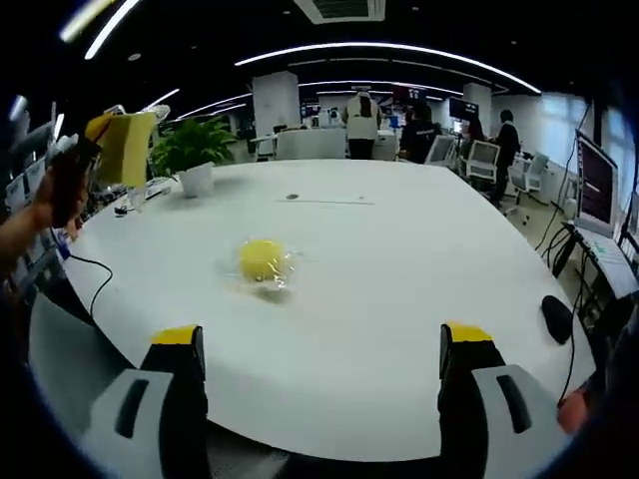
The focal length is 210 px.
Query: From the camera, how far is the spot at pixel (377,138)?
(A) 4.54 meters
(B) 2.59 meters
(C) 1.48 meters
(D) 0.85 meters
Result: (B) 2.59 meters
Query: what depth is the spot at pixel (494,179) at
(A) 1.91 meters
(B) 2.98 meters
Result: (A) 1.91 meters
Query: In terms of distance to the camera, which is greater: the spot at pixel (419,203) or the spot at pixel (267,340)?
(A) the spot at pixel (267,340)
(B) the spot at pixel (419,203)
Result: (B) the spot at pixel (419,203)
